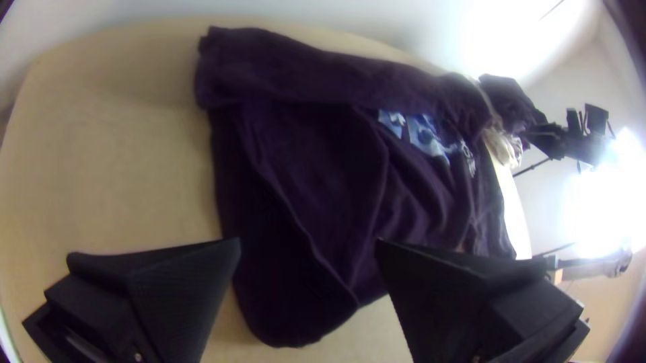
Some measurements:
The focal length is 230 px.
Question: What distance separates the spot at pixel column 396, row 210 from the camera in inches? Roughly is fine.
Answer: 11

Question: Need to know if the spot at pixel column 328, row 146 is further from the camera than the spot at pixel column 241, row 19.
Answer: No

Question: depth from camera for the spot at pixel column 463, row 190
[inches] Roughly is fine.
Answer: 13

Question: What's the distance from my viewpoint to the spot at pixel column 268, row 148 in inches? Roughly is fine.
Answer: 9

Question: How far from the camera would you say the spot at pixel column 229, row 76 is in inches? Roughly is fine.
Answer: 9

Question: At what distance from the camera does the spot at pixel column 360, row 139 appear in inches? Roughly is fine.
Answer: 11

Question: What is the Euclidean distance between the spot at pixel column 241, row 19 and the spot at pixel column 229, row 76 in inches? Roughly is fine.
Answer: 7

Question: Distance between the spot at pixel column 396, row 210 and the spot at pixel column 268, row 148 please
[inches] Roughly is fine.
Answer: 7

